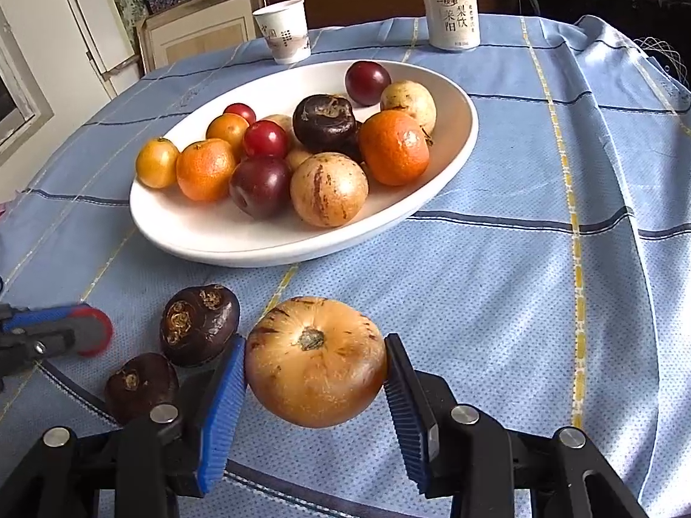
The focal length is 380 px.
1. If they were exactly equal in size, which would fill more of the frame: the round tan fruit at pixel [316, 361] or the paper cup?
The round tan fruit
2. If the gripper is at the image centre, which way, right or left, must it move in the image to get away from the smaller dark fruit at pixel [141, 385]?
Right
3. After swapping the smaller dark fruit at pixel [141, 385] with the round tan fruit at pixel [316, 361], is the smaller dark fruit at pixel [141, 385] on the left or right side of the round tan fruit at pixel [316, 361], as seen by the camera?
Right
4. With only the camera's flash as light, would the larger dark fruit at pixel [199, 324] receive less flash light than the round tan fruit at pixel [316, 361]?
Yes
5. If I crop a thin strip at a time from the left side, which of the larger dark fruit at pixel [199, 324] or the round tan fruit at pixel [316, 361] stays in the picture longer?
The round tan fruit
